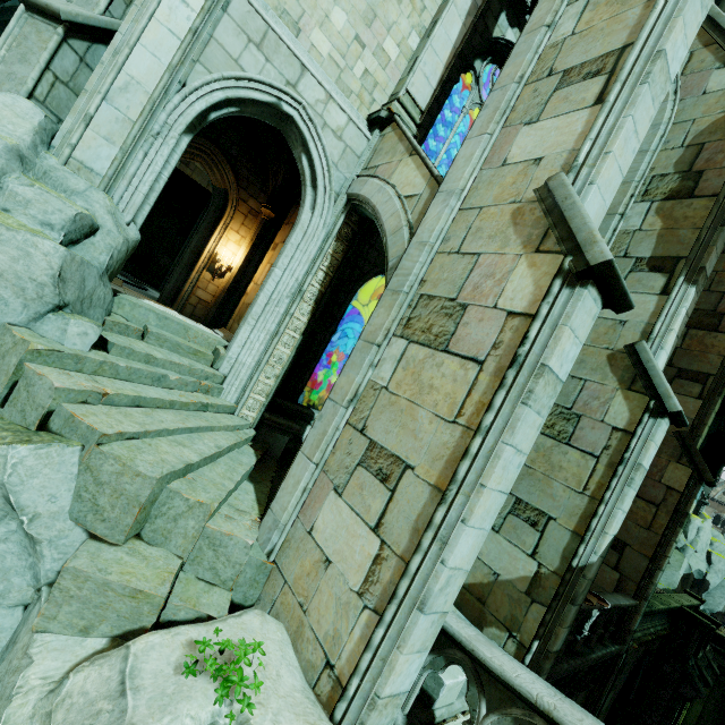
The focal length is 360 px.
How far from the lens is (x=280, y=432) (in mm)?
8320

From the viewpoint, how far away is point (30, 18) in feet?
17.0

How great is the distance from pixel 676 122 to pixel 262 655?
1193cm

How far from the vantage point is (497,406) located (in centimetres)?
342

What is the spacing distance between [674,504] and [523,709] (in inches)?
385

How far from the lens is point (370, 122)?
8.13 m

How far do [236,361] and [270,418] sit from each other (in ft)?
4.74

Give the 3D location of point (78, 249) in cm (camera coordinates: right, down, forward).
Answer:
(-414, -164, 529)

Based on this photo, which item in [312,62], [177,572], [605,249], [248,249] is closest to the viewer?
[605,249]

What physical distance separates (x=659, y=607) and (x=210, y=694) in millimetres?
16062

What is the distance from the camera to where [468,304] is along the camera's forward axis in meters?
4.24

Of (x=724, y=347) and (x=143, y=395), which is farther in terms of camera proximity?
(x=724, y=347)

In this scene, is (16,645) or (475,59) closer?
(16,645)

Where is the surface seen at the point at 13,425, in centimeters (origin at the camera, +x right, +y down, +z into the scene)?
(-402, 72, 417)

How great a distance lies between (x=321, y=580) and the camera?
13.5 feet

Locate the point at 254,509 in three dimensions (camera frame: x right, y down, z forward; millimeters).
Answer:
(-1638, 2221, 5488)

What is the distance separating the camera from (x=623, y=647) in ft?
31.0

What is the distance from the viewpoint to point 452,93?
10203 mm

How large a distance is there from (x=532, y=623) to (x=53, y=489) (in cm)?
721

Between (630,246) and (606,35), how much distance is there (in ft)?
14.0

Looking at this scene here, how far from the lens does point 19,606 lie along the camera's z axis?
398cm

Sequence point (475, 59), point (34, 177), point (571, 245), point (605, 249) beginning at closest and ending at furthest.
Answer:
point (605, 249), point (571, 245), point (34, 177), point (475, 59)

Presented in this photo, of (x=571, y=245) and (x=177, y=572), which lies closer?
(x=571, y=245)
